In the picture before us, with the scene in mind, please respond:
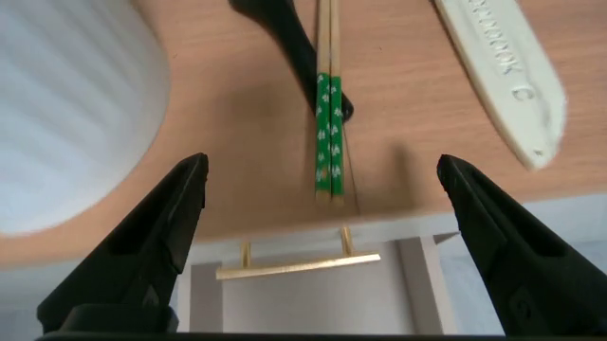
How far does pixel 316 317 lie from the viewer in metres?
0.52

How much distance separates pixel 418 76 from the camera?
8.30 inches

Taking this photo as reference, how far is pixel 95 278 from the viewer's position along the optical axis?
0.228 feet

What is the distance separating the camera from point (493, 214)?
9.1 cm

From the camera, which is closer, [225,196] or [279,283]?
[225,196]

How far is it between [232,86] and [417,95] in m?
0.12

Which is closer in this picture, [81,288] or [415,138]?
[81,288]

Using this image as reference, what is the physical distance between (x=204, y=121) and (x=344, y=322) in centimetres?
44.1

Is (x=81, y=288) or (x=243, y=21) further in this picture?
(x=243, y=21)

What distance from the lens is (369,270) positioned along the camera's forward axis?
1.726ft

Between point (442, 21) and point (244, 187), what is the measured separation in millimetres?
189

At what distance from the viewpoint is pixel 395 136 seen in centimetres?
19.3

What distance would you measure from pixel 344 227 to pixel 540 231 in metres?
0.11

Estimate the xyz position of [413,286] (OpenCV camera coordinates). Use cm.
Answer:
(17.4, 18.4, 48.6)

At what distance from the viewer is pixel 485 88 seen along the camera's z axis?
0.19m

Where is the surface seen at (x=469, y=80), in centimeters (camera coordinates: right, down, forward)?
(11.1, -5.9, 20.6)

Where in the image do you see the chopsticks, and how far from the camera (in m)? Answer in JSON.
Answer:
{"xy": [327, 123], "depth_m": 0.174}

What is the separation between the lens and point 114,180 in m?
0.18
